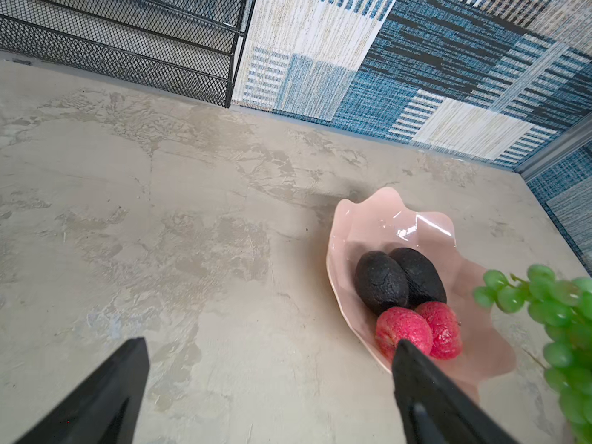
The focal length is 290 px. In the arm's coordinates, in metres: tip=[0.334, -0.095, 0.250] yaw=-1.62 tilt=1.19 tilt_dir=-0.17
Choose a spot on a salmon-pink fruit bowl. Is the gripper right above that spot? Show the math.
Salmon-pink fruit bowl: pixel (375, 225)
Where the gripper would land: (192, 420)
Offset right in the picture ≈ 0.230 m
Offset up in the picture ≈ 0.223 m
Picture right, in the arm's axes = (cos(yaw), sin(yaw)) = (cos(-1.62), sin(-1.62)) = (-0.049, -0.999)
Picture up, in the arm's axes = (-sin(yaw), cos(yaw)) = (0.999, -0.049)
Move = offset right × picture right + offset up × picture up = 0.230 × (-0.049, -0.999) + 0.223 × (0.999, -0.049) = (0.212, -0.241) m
Goal = tip + move = (0.334, -0.095) + (0.212, -0.241) = (0.546, -0.336) m
Distance to move = √(0.212² + (-0.241)²) = 0.321 m
Lined up (within 0.02 m)? 0.321 ≥ 0.02, so no
